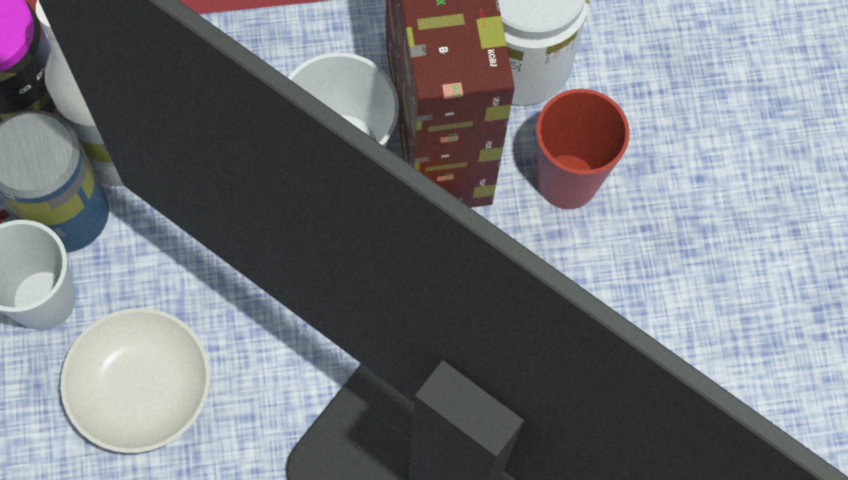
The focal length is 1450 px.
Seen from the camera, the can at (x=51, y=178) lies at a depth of 39.1in.
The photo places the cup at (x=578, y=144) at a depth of 44.0in.
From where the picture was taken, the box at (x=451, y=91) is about 36.4in away.
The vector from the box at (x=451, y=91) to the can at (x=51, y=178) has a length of 11.3in.
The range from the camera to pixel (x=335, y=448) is 41.2in.
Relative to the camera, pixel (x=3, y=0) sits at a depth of 39.9in.
